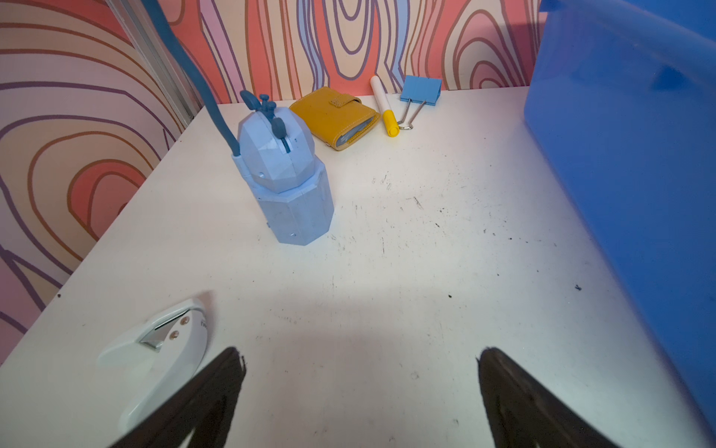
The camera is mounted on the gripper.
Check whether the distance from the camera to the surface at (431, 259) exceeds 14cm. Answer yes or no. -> Yes
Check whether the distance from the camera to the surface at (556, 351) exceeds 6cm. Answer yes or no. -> Yes
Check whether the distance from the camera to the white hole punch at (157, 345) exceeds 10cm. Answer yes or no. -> Yes
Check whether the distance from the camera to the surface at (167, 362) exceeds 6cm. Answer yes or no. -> Yes
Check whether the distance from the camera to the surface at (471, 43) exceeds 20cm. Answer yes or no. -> Yes
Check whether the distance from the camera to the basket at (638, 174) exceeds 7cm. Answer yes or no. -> Yes
